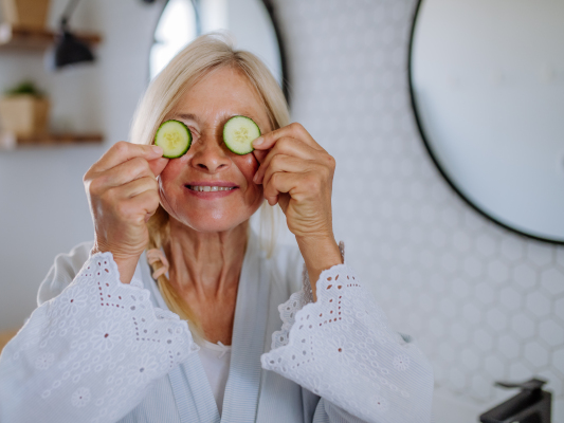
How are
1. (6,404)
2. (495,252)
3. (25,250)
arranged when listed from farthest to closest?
(25,250)
(495,252)
(6,404)

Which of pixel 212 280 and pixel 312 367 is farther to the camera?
pixel 212 280

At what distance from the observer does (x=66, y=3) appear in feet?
10.3

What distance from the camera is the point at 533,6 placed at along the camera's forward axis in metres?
1.24

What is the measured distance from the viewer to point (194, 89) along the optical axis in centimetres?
116

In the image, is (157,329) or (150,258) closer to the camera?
(157,329)

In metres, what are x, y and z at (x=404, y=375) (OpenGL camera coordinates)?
(0.25, -0.34, -1.02)

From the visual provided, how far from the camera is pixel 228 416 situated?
108 cm

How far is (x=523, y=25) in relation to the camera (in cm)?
127

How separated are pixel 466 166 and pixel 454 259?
11.3 inches

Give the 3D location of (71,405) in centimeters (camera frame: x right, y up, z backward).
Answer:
(-39, -36, -91)

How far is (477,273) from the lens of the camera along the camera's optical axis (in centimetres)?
145

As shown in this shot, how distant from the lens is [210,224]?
116 cm

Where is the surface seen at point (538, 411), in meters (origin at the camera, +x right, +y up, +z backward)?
(0.59, -0.46, -1.15)

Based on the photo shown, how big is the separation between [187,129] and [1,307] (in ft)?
8.40

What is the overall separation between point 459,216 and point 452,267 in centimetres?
16

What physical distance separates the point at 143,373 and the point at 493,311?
1.00 meters

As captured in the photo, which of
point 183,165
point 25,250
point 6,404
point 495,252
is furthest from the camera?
point 25,250

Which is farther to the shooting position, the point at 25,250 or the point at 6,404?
the point at 25,250

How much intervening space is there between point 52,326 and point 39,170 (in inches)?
98.0

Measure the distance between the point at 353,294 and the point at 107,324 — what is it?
0.49 meters

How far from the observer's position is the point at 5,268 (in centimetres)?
302

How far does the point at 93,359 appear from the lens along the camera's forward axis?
3.02 feet
